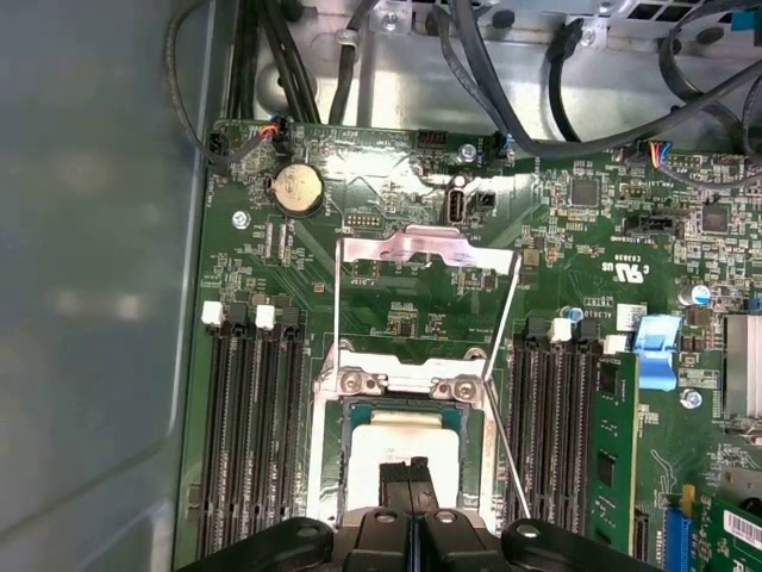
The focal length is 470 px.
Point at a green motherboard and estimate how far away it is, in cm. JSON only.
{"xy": [610, 237], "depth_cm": 20.2}
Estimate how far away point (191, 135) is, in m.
0.17
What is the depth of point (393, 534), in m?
0.10
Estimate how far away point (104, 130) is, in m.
0.13
